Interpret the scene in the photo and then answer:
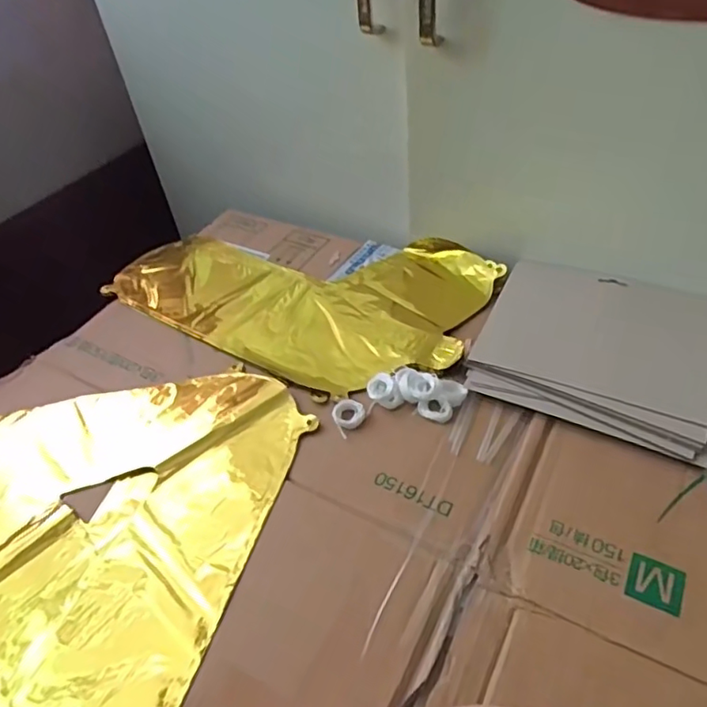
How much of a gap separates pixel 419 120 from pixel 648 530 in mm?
464

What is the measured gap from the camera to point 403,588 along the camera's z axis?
1.291 feet

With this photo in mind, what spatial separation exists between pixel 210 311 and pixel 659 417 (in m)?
0.446

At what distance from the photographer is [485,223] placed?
712 millimetres

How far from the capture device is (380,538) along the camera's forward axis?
16.55 inches

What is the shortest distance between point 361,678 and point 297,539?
105mm

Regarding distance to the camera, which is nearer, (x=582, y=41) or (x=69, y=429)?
(x=69, y=429)

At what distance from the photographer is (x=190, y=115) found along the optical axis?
2.929 ft

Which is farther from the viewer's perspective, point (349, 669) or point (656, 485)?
point (656, 485)

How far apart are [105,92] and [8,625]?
3.951 feet

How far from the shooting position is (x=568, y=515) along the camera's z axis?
0.424 m

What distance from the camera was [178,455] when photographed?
1.579 ft

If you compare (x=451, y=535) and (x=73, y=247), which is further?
(x=73, y=247)

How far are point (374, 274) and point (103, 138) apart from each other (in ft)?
3.280

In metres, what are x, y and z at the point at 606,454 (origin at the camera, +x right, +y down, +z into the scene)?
(0.200, 0.080, 0.459)

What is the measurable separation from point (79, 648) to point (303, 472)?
0.193 meters

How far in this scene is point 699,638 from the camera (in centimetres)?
35.6

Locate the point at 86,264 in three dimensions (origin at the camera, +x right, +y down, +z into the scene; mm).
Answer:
(-489, -163, 1058)

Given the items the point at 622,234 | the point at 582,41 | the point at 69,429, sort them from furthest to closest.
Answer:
the point at 622,234
the point at 582,41
the point at 69,429

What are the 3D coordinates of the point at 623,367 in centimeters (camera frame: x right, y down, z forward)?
(30.8, 1.6, 66.2)

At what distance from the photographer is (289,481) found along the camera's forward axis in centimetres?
46.3

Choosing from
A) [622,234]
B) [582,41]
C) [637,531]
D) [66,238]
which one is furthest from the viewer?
[66,238]

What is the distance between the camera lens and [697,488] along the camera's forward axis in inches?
16.94
